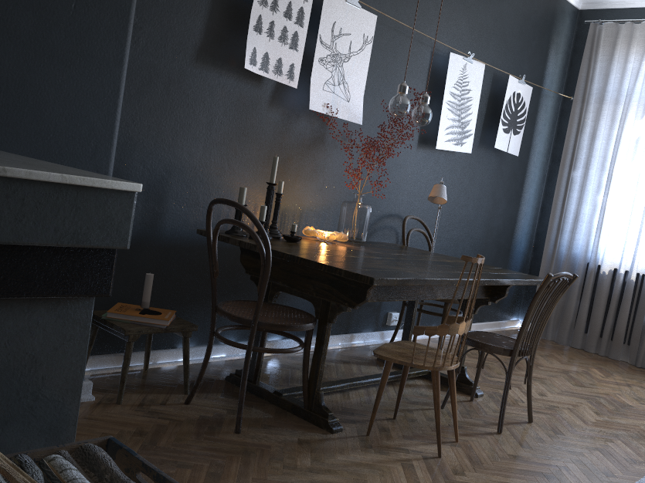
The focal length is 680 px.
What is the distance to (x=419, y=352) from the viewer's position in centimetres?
302

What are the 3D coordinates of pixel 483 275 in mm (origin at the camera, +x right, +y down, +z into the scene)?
(794, 170, 3354)

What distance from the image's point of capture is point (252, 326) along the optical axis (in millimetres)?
2771

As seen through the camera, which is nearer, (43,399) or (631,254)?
(43,399)

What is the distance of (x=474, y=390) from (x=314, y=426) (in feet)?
3.69

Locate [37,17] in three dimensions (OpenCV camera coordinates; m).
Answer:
(-1.01, -0.79, 2.47)

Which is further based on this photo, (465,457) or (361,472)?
(465,457)

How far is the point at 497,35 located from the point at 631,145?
1472mm

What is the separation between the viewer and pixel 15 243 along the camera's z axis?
157cm

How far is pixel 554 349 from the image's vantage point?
5555 millimetres

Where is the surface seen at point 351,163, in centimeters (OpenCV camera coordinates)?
(18, -48, 427)

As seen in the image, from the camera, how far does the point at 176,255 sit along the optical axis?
3449mm

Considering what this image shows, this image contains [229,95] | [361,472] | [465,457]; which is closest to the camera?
[361,472]

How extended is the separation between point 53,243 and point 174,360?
199 cm

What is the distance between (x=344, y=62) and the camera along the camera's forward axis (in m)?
3.92

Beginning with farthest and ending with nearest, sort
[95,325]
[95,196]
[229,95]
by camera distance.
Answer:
[229,95] > [95,325] > [95,196]

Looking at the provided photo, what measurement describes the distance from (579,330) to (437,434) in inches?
133

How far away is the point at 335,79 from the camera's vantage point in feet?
12.8

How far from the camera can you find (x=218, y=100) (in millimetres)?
3463

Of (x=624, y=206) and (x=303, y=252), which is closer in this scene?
(x=303, y=252)

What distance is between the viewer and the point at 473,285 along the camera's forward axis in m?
3.02

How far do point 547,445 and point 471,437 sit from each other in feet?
1.24

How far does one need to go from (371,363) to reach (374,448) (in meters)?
1.36
